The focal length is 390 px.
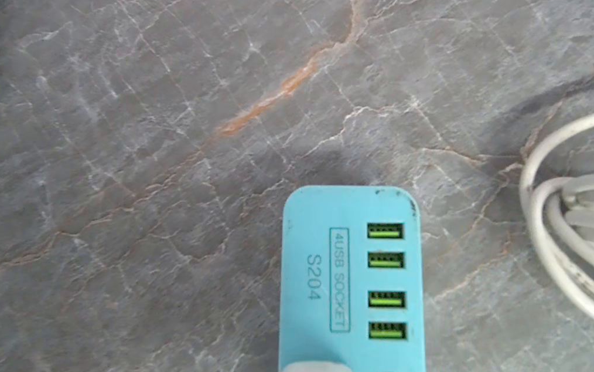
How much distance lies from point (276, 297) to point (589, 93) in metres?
0.162

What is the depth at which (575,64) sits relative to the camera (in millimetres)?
175

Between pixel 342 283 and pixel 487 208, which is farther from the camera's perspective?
pixel 487 208

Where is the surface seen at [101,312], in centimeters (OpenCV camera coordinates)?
(-8.2, 5.0, 16.9)

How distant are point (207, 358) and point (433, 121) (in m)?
0.135

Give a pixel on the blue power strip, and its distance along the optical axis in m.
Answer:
(314, 270), 0.121 m

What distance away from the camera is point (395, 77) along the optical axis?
179 millimetres

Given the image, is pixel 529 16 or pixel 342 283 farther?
pixel 529 16

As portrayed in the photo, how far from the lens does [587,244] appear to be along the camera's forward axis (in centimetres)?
13.7

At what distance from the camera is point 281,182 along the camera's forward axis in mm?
174

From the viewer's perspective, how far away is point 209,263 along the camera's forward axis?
170 millimetres

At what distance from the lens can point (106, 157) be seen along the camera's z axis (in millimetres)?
180

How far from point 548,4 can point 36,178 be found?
248 millimetres

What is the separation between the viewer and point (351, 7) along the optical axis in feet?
0.612

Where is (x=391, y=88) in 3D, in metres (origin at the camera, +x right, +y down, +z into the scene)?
(0.043, -0.042, 0.178)

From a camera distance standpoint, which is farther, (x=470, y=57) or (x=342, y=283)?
(x=470, y=57)

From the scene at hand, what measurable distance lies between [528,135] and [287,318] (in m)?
0.130

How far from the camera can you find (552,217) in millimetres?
144
